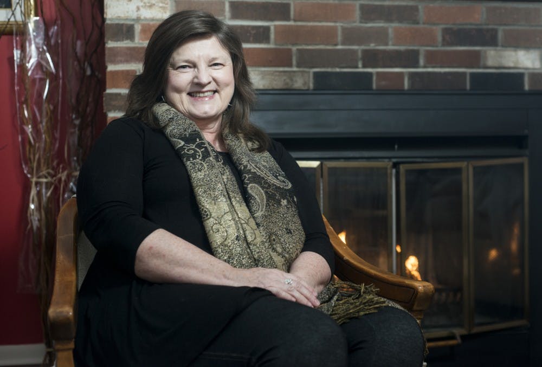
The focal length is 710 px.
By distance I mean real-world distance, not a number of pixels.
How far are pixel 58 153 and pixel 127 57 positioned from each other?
1.64ft

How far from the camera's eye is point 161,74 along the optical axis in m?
1.84

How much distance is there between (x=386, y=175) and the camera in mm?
2490

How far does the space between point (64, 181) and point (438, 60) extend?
54.2 inches

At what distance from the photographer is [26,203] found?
2.52 m

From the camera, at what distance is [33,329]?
259cm

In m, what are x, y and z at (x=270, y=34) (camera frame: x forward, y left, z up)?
(2.35, 0.00, 0.49)

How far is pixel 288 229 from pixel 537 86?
4.19 feet

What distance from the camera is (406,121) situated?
2438 mm

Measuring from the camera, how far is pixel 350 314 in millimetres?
1546

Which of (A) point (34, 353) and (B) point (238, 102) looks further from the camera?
(A) point (34, 353)

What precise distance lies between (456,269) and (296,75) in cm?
91

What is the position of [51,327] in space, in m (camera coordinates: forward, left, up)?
(1.39, 0.43, -0.28)

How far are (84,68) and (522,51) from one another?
61.0 inches

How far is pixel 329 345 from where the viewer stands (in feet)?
4.36

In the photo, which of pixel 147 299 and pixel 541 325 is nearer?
pixel 147 299

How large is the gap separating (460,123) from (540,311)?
0.77m

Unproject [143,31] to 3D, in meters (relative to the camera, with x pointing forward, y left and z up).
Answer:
(2.27, 0.41, 0.49)

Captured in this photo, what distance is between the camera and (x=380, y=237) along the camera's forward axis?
8.23 feet

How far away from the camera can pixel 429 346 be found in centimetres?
249

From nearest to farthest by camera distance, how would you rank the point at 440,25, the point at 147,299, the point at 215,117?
the point at 147,299
the point at 215,117
the point at 440,25

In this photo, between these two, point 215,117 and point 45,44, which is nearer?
point 215,117

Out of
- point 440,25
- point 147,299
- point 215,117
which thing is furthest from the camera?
point 440,25
